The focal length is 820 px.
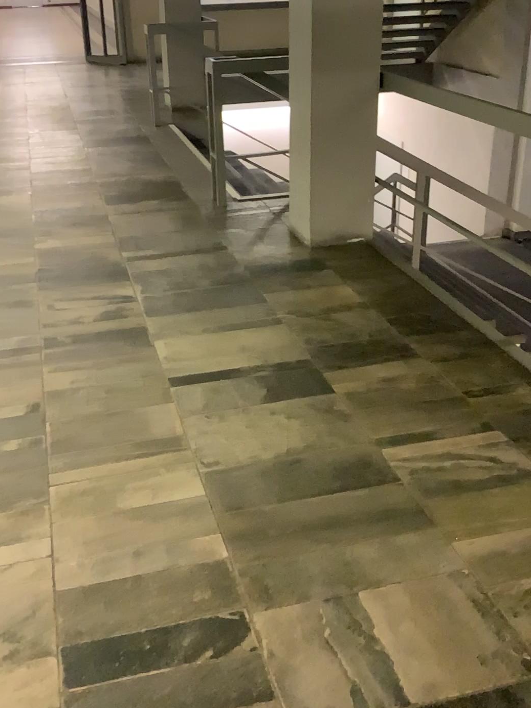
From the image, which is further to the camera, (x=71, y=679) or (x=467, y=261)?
(x=467, y=261)

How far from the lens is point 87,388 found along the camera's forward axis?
304cm

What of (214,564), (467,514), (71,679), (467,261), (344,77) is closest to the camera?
(71,679)

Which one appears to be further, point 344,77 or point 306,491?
point 344,77

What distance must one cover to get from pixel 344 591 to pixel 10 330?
2.04 meters

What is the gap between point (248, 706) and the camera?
1.77m

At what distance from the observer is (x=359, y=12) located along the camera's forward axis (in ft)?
13.1

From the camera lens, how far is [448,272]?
3775mm

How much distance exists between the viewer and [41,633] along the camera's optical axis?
6.41ft

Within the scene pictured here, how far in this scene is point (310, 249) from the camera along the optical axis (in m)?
4.39

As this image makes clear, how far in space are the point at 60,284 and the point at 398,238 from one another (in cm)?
174

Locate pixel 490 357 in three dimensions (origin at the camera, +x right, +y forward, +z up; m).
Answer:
(0.87, 3.21, -0.01)

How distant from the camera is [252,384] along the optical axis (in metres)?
3.05

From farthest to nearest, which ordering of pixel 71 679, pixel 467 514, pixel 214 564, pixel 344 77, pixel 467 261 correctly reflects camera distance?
pixel 344 77
pixel 467 261
pixel 467 514
pixel 214 564
pixel 71 679

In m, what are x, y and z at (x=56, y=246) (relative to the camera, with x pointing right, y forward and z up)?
(-1.16, 4.47, 0.60)

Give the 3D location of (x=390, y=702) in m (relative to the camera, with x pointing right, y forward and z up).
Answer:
(0.26, 1.77, -0.73)

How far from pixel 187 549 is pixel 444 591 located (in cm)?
67

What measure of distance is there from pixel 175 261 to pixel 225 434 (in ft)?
5.63

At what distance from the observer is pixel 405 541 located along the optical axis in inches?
88.3

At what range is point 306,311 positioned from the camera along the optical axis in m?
3.66

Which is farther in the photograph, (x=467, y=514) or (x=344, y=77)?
(x=344, y=77)

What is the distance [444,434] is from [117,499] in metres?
1.08

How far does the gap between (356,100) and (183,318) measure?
5.09 feet
